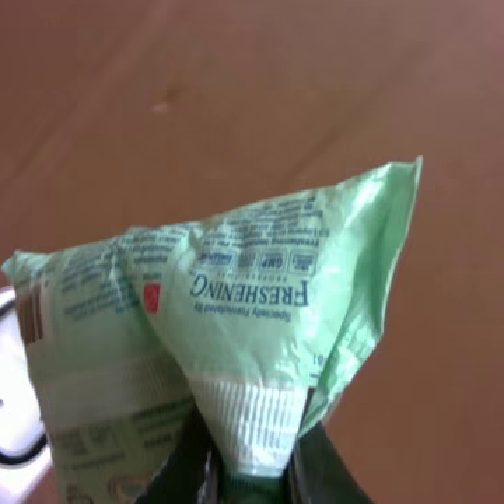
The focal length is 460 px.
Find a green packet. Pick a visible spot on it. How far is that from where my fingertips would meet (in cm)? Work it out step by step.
Where the fingertips would meet: pixel (251, 416), depth ≈ 9.5 cm
Green packet: pixel (220, 308), depth ≈ 7.8 cm
Forward = object depth - fingertip depth = 7.8 - 9.5 = -1.7 cm
Right of the fingertips ≈ -0.5 cm
Down from the fingertips ≈ -2.5 cm
Straight-line distance = √(forward² + right² + down²) = √((-1.7)² + (-0.5)² + (-2.5)²) = 3.1 cm
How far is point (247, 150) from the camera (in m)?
0.319
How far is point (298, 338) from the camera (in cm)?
7.4
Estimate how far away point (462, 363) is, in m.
0.374
